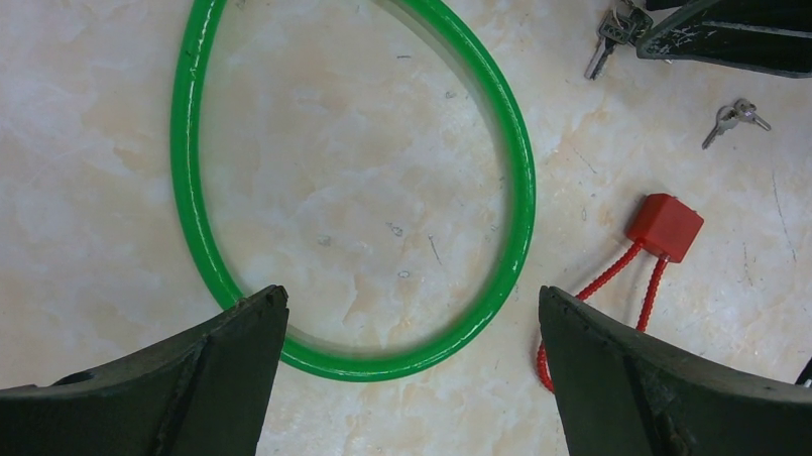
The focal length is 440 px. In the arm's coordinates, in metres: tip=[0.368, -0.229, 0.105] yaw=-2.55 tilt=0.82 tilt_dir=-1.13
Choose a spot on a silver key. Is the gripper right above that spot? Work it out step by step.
Silver key: at (726, 116)
Going straight down, the gripper lands at: (385, 266)
Gap right in the image ≈ 0.221 m
Gap up in the image ≈ 0.092 m
Image right, in the arm's axes = (cos(yaw), sin(yaw)) = (cos(-2.55), sin(-2.55)) = (-0.830, -0.558)
Image up, in the arm's axes = (-sin(yaw), cos(yaw)) = (0.558, -0.830)
Move = gap right × image right + gap up × image up = 0.221 × (-0.830, -0.558) + 0.092 × (0.558, -0.830) = (-0.132, -0.200) m
New position = tip + move = (0.368, -0.229) + (-0.132, -0.200) = (0.236, -0.429) m
Length of the move = √((-0.132)² + (-0.200)²) = 0.240 m
Lined up (within 0.02 m)? 0.240 ≥ 0.02, so no
